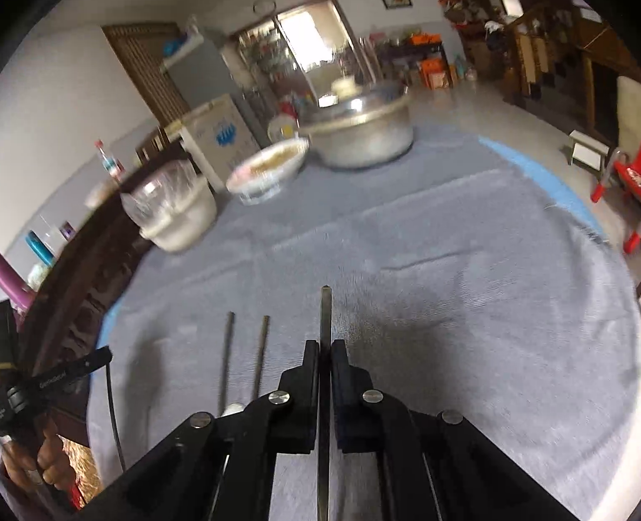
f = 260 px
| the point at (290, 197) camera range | 426 mm. |
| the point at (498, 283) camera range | 185 mm. |
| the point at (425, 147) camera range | 390 mm. |
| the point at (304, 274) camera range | 286 mm. |
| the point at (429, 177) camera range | 324 mm. |
